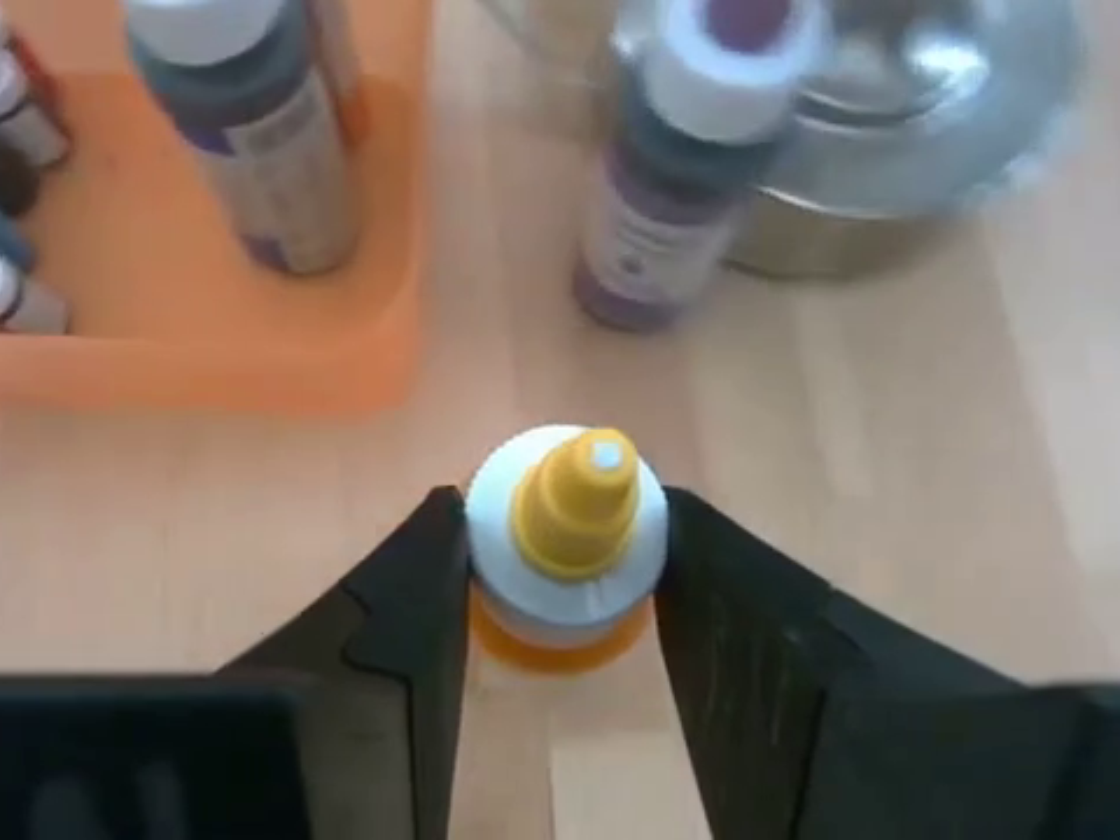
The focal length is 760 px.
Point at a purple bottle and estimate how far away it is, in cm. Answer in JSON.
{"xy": [733, 47], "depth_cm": 12.2}
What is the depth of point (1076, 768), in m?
0.04
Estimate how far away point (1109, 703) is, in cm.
3.7
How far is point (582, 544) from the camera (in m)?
0.09
